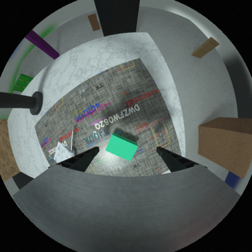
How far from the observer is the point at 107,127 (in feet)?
0.63

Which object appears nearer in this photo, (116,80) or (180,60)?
(116,80)

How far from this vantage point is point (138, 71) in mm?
179

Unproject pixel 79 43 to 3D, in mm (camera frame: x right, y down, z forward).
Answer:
(-940, -1666, 900)

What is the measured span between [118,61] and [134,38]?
0.432 feet

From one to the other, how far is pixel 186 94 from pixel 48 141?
155.5 centimetres

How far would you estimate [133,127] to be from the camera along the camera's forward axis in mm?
191

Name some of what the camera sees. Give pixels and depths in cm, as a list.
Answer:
- block [121,146]: 16.8 cm
- card [60,153]: 19.7 cm

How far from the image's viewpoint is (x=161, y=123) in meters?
0.19

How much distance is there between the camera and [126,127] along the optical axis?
191mm

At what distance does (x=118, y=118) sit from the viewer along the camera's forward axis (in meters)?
0.19

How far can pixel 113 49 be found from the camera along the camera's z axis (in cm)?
17.2

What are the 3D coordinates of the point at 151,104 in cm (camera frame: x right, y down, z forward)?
(6.1, -5.1, 18.7)

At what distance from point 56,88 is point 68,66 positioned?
80mm

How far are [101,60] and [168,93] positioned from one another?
20.2cm

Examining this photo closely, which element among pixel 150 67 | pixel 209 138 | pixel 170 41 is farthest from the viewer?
pixel 170 41

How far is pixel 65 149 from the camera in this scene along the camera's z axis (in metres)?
0.20

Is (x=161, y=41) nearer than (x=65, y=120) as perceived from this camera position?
No
